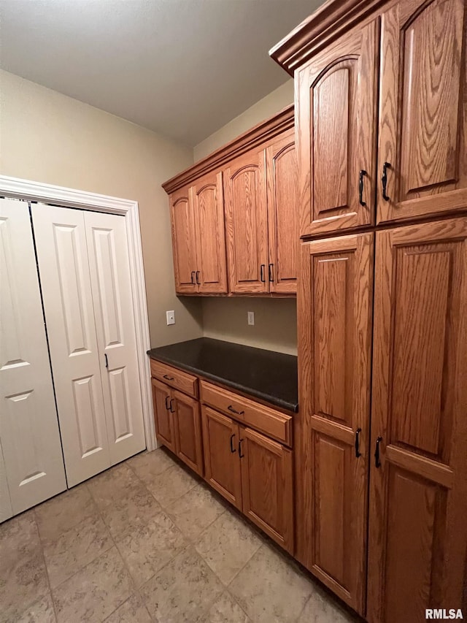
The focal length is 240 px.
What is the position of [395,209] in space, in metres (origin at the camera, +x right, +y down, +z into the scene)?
(0.52, -0.33, 0.78)

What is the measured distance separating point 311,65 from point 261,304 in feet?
4.55

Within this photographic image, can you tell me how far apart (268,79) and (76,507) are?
319cm

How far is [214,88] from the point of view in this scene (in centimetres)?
167

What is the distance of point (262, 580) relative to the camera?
1.24m

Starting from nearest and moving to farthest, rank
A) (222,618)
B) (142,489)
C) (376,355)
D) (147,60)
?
(376,355) < (222,618) < (147,60) < (142,489)

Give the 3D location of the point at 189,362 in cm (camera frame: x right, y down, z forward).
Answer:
(-33, 38, 180)

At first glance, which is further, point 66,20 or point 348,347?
point 66,20

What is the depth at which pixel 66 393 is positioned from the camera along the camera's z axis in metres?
1.81

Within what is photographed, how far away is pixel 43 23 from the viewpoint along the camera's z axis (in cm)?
119

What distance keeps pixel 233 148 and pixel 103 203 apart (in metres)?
1.06

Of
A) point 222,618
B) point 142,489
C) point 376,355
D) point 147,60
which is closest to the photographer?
point 376,355

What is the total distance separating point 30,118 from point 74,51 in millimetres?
500

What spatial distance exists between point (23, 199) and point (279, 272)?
67.2 inches

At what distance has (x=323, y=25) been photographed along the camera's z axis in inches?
32.7

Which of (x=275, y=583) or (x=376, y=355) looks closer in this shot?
(x=376, y=355)

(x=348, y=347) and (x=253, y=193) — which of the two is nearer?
(x=348, y=347)

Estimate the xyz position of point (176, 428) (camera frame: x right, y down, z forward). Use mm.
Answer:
(-453, 934, 1952)

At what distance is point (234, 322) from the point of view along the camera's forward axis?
2.26m

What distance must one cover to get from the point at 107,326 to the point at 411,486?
6.72 ft

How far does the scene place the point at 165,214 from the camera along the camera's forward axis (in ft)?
7.27

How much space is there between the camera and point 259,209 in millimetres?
1510

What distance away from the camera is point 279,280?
1.49m
